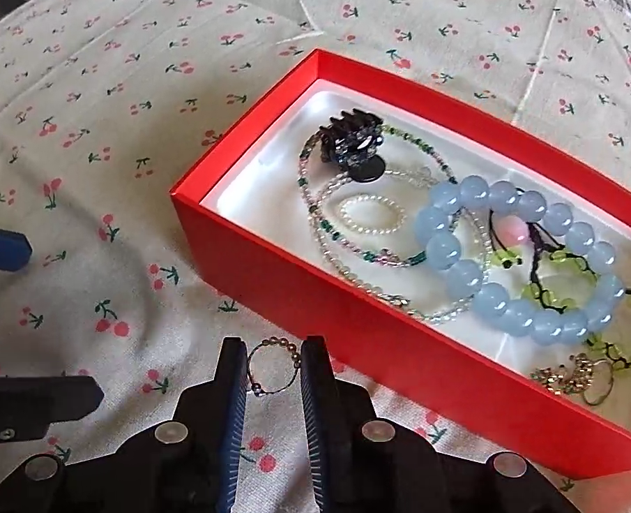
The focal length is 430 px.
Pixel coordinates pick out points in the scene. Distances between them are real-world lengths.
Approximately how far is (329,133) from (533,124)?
0.478 ft

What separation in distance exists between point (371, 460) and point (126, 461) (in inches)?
1.82

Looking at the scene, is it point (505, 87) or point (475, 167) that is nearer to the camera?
point (475, 167)

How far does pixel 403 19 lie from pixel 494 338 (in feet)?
0.731

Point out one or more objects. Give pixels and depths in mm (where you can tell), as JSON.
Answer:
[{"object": "red box", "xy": [343, 329], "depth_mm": 130}, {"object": "blue bead bracelet", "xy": [517, 266]}, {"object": "black hair clip", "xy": [354, 143], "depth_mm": 144}, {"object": "small beaded ring", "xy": [273, 366]}]

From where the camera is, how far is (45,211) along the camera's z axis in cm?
17.8

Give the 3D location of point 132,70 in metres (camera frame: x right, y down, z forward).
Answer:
(-0.114, -0.118, 0.236)

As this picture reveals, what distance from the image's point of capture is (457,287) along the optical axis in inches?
5.04

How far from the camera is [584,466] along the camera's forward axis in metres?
0.116

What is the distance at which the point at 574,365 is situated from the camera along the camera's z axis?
12.0cm

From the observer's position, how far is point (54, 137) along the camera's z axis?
206 mm

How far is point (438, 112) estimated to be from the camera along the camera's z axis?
0.156 m

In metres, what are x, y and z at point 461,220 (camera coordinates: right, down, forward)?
(0.051, -0.012, 0.145)

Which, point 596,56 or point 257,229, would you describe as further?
point 596,56

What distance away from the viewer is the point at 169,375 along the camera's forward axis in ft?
0.494

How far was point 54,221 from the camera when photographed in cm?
17.6

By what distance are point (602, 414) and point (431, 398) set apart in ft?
0.200

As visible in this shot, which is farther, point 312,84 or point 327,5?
point 327,5
